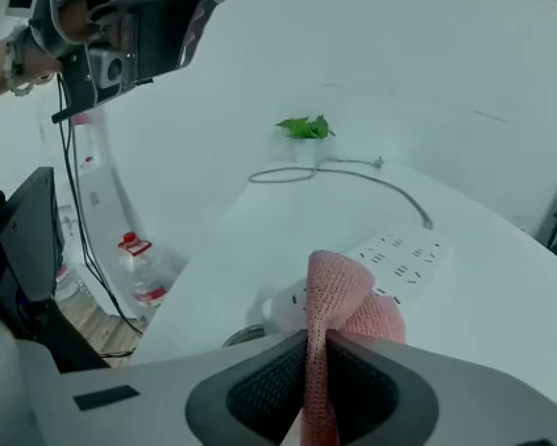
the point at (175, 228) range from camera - 106.7 cm
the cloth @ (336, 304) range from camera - 10.2 cm
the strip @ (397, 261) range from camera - 17.3 cm
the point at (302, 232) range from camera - 30.6 cm
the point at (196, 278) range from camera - 23.1 cm
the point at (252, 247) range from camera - 27.9 cm
